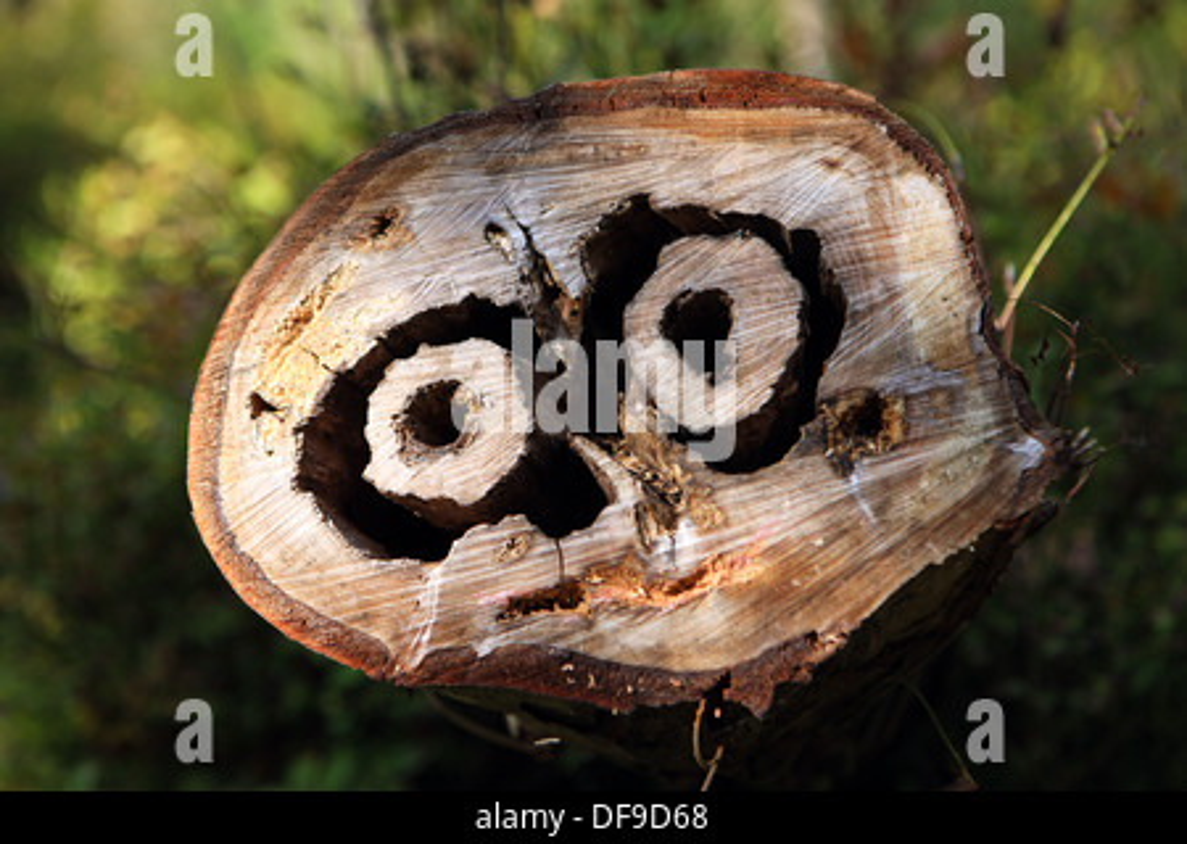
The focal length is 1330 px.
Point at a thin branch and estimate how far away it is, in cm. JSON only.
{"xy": [1066, 214], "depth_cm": 43.8}
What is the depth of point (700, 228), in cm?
40.7
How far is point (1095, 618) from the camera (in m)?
0.585
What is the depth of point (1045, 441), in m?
0.348
